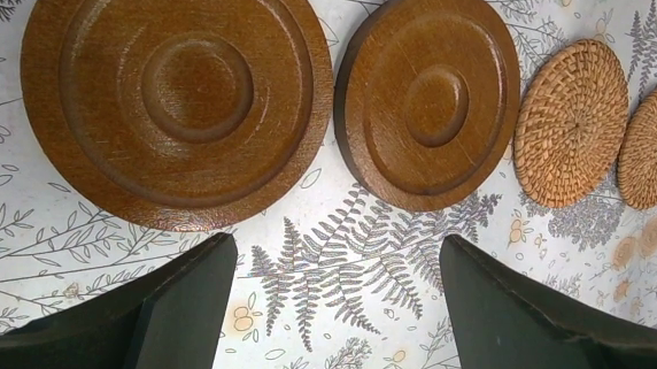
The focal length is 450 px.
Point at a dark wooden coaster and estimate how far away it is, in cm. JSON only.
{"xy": [177, 66], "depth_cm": 16.1}
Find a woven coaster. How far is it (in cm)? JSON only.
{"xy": [572, 117], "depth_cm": 27.8}
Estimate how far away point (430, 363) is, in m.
0.284
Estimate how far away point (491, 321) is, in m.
0.099
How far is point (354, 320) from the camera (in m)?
0.244
